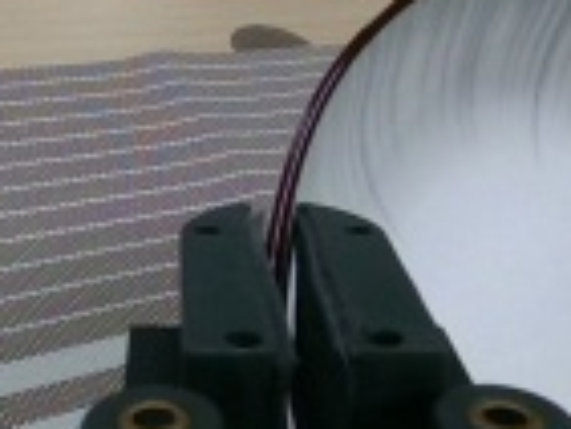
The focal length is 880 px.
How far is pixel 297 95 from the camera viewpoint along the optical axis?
43.1cm

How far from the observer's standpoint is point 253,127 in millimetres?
399

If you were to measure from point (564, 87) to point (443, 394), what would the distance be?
0.130 meters

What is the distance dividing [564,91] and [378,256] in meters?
0.111

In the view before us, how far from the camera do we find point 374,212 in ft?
0.536

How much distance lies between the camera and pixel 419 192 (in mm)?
171

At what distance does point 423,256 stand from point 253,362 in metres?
0.096

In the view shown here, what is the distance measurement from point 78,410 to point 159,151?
13.6 centimetres

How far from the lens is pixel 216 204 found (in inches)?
13.88

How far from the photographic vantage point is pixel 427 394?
0.077 meters

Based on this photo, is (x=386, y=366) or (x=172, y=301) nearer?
(x=386, y=366)

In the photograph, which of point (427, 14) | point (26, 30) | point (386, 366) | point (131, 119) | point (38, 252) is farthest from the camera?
point (26, 30)

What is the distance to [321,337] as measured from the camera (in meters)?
0.086

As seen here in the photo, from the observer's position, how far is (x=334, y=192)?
153 mm

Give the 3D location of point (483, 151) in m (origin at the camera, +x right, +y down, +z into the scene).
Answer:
(0.039, -0.013, 0.181)

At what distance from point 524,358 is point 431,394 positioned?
104 millimetres

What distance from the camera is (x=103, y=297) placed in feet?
0.974

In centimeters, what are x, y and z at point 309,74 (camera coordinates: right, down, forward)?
(1.2, -7.1, 45.0)

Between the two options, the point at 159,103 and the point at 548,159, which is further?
the point at 159,103

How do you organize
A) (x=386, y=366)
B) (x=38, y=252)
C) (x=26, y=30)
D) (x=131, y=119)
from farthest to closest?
(x=26, y=30) > (x=131, y=119) > (x=38, y=252) > (x=386, y=366)

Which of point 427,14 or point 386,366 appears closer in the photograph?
point 386,366

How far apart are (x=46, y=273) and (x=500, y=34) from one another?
17.9 cm

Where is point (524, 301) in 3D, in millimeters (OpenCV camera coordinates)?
(47, 17, 179)
